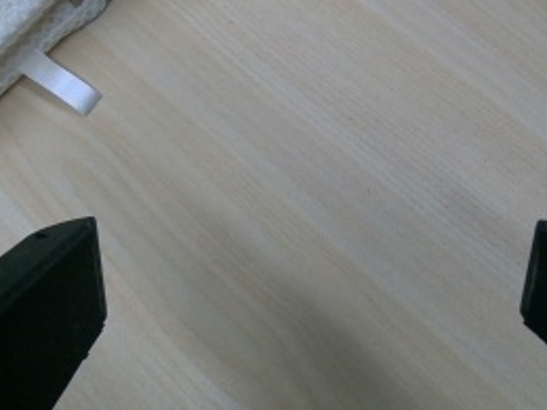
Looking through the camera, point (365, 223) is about 6.4 inches away.
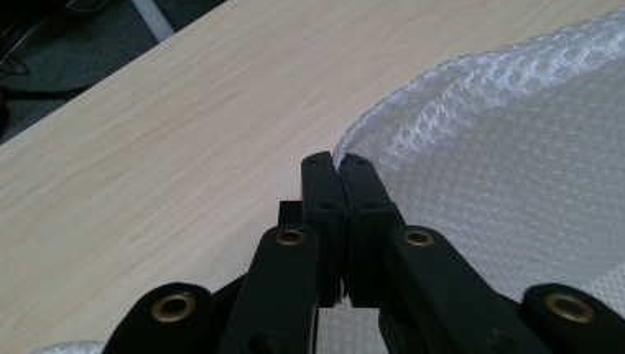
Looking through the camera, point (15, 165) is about 13.0 inches away.
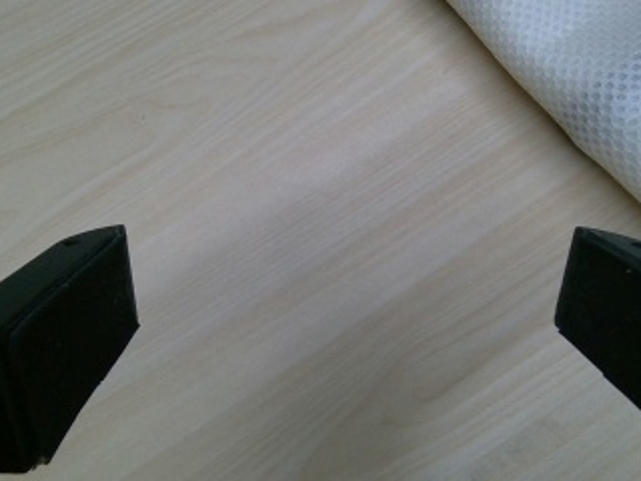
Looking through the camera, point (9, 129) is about 8.7 inches away.
